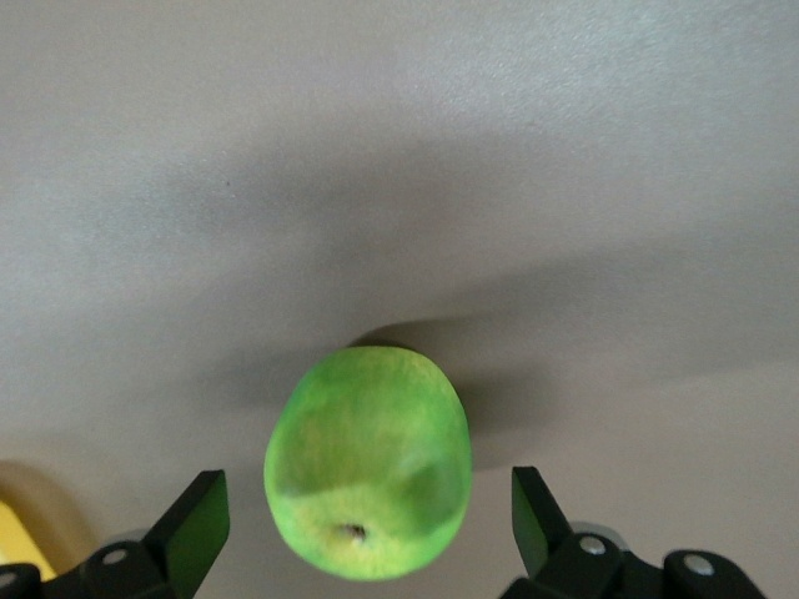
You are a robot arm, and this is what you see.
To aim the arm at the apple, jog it 0.0 in to the left and 0.4 in up.
